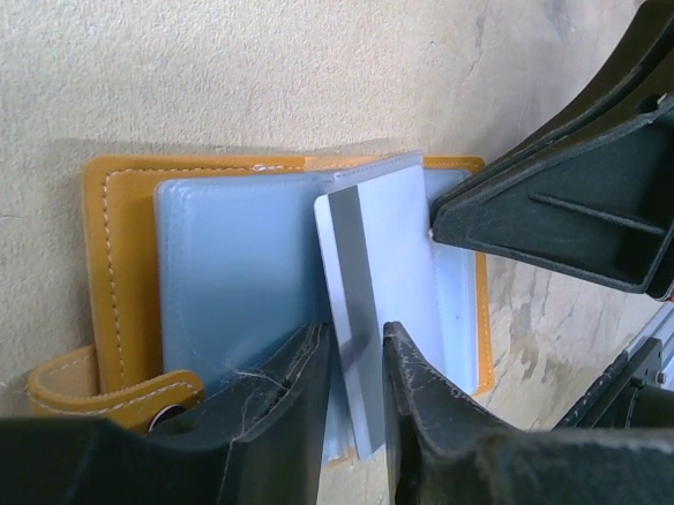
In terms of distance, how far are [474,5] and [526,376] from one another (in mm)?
193

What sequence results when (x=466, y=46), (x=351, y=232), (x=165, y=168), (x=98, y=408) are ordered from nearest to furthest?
(x=98, y=408) → (x=165, y=168) → (x=351, y=232) → (x=466, y=46)

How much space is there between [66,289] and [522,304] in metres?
0.217

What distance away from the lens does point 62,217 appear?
0.109 m

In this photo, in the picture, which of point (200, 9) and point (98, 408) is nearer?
point (98, 408)

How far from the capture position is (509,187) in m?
0.165

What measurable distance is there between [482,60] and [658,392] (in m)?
0.304

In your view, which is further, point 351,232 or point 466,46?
point 466,46

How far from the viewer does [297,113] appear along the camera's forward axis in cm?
14.7

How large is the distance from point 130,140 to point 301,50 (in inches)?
2.25

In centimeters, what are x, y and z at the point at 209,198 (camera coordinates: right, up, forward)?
(-2.8, 1.2, 11.3)

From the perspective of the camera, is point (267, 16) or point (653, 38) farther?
point (653, 38)

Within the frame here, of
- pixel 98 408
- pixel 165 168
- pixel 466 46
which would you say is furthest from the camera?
pixel 466 46

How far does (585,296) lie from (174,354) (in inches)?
11.47

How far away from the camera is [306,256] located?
139 millimetres

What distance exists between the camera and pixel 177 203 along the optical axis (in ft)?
0.356

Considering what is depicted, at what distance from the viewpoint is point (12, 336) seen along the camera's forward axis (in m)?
0.105

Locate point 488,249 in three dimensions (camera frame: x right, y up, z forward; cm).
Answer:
(5.4, 0.1, 17.4)

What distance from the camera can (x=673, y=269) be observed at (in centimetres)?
16.2

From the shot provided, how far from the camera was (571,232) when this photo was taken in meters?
0.173

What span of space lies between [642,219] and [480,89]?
87mm

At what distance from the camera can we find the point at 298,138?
0.486ft

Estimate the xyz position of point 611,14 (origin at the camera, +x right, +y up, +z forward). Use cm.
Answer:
(17.9, 15.6, 30.6)
